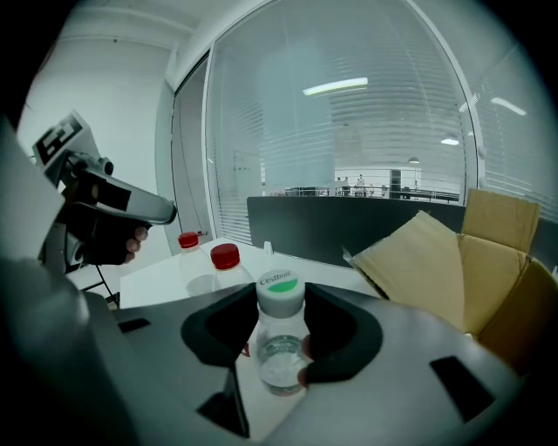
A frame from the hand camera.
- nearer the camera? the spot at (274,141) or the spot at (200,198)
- the spot at (274,141)
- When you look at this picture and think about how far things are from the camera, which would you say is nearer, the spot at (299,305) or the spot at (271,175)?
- the spot at (299,305)
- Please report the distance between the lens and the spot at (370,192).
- 38.7 centimetres
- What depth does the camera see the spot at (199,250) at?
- 19.8 centimetres
